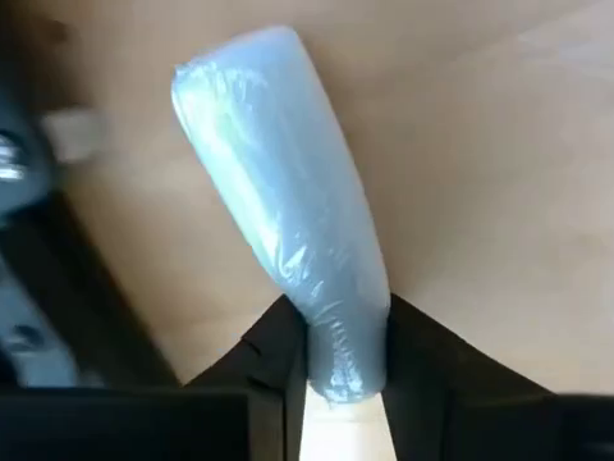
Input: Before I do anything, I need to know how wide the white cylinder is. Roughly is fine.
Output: 25 mm
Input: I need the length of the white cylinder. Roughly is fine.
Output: 72 mm
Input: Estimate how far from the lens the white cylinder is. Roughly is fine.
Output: 76 mm
